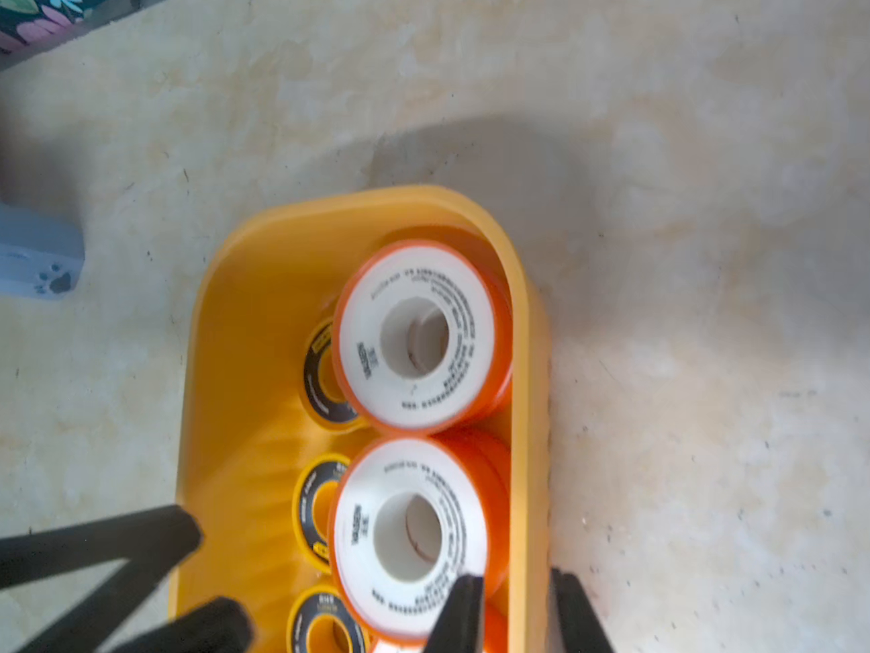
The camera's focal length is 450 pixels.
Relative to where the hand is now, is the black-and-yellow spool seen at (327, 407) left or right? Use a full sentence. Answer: The lateral correction needed for the black-and-yellow spool seen at (327, 407) is to the left.
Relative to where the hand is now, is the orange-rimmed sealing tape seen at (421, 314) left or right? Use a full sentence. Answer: The lateral correction needed for the orange-rimmed sealing tape seen at (421, 314) is to the left.
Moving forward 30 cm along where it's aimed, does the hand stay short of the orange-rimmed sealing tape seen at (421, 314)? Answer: no
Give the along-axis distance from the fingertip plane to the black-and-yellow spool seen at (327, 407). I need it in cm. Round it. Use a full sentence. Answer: Looking down the gripper's axis, the fingertips are behind the black-and-yellow spool seen at (327, 407) by 13 cm.
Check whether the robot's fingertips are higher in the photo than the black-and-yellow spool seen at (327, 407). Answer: No.
